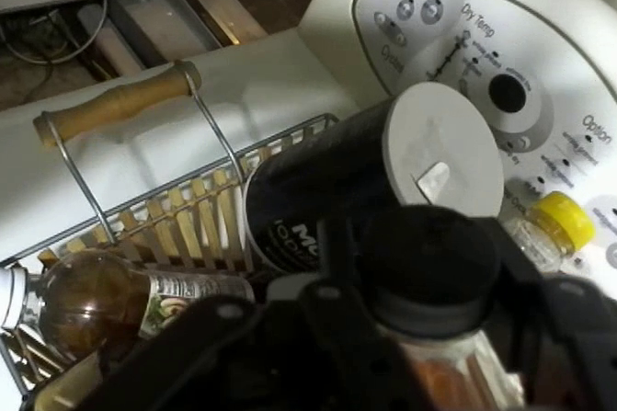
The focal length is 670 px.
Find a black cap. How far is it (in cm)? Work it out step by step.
Position in the image: (428, 261)
Endpoints: (360, 272), (497, 272)
Span in pixels = 497 − 360 = 137 px
True span ≈ 2.9 cm
Distance from the camera = focal length × true span / span in pixels = 670 × 2.9 / 137 = 14.2 cm
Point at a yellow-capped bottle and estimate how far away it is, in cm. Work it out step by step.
Position in the image: (550, 232)
Endpoints: (533, 205), (572, 254)
Span in pixels = √((572 − 533)² + (254 − 205)²) = 63 px
True span ≈ 3.3 cm
Distance from the camera = focal length × true span / span in pixels = 670 × 3.3 / 63 = 35.1 cm
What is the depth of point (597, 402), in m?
0.090
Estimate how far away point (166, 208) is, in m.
0.424
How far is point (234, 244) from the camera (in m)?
0.450
